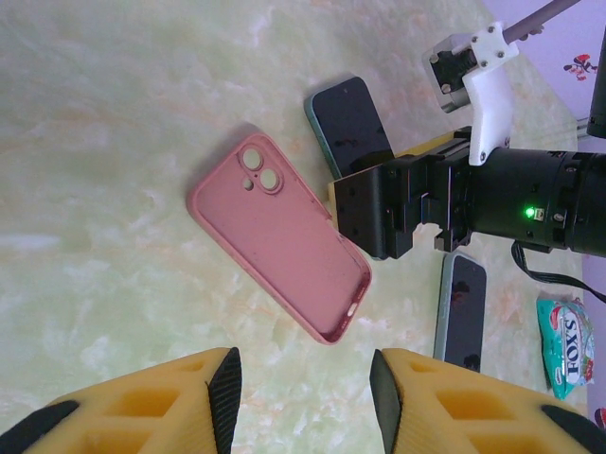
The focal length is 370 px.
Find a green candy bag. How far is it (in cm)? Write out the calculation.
Position in the image: (566, 340)
Edges: (561, 299), (573, 388)
Span in pixels = sqrt((573 - 561)**2 + (388 - 299)**2) = 90 px
Real span ~ 12.2 cm
Distance = focal length * real span / span in pixels = 370 * 12.2 / 90 = 50.2 cm
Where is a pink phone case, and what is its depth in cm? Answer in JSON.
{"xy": [279, 236], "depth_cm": 25.6}
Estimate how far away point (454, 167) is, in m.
0.216
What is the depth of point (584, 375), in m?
0.548
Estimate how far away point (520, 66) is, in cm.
57.5
